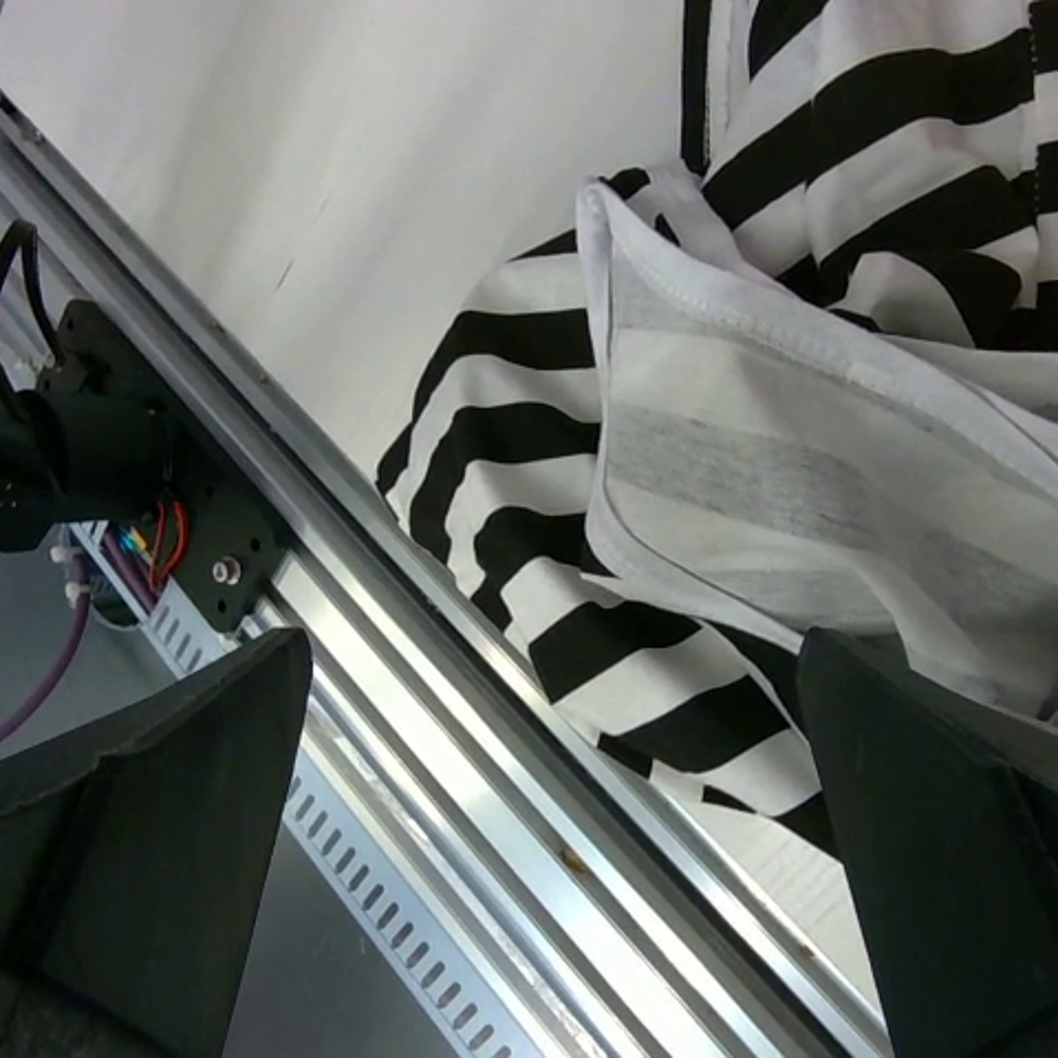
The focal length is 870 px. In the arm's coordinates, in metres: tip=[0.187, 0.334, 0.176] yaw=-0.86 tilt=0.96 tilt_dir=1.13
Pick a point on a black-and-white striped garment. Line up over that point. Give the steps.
Black-and-white striped garment: at (913, 159)
Going straight down, the gripper lands at: (715, 606)
Error right in the picture ~ 0.042 m
Error up in the picture ~ 0.116 m
Picture right, in the arm's axes = (cos(yaw), sin(yaw)) = (cos(-0.86), sin(-0.86)) = (0.652, -0.758)
Picture up, in the arm's axes = (-sin(yaw), cos(yaw)) = (0.758, 0.652)
Move = error right * picture right + error up * picture up = 0.042 * (0.652, -0.758) + 0.116 * (0.758, 0.652) = (0.115, 0.044) m
Goal = tip + move = (0.187, 0.334) + (0.115, 0.044) = (0.302, 0.378) m
Distance to move = sqrt(0.115**2 + 0.044**2) = 0.123 m
Lined up before moving (within 0.02 m)? 0.123 >= 0.02, so no
